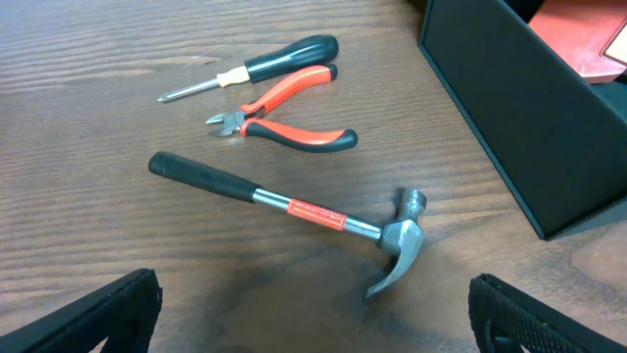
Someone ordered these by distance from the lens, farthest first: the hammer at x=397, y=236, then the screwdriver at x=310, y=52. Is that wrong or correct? wrong
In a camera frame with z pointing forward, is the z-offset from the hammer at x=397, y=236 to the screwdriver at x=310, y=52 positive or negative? positive
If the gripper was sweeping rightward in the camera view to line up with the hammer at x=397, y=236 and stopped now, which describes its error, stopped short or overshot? stopped short
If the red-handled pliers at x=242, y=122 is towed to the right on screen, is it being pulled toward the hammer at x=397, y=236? yes
